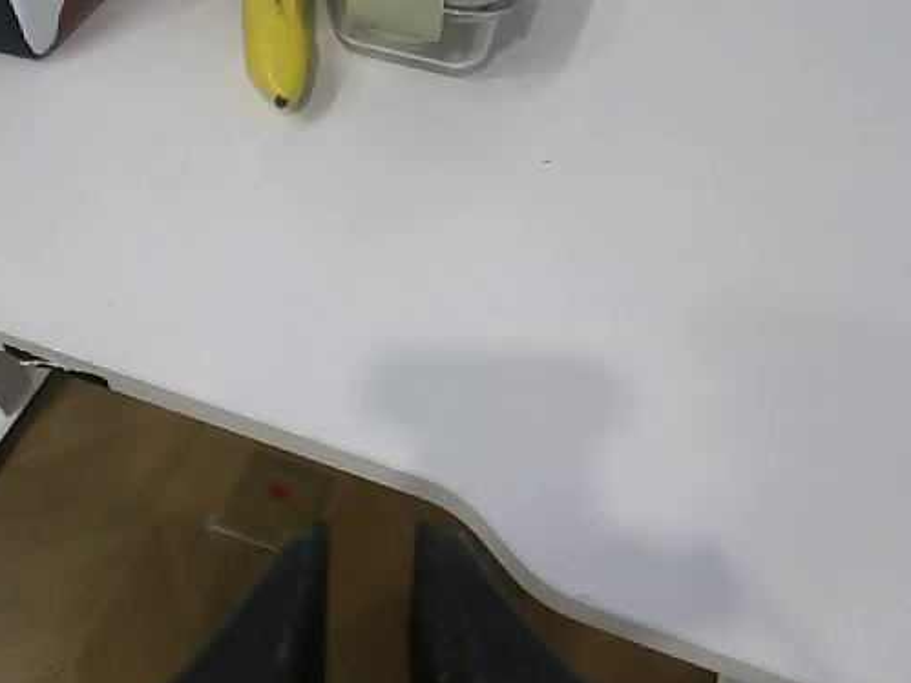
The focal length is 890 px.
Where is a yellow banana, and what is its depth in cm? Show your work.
Pixel: (280, 26)
Edges: (245, 53), (309, 53)
Size in pixels = 309 - 245 = 64 px
True size ≈ 3.0 cm
Depth = focal length * true size / size in pixels = 890 * 3.0 / 64 = 41.7 cm
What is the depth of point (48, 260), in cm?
38.8
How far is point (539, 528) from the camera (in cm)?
32.0
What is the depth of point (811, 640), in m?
0.30
